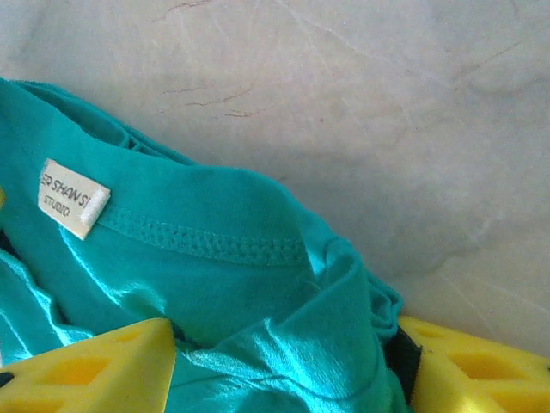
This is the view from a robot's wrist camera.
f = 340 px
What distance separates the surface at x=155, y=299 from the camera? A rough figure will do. Measured from the camera, the surface at x=155, y=299 is 9 cm away.
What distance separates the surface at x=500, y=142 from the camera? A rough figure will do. Measured from the camera, the surface at x=500, y=142 is 7 cm away.
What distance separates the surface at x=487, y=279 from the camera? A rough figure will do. Measured from the camera, the surface at x=487, y=279 is 8 cm away.
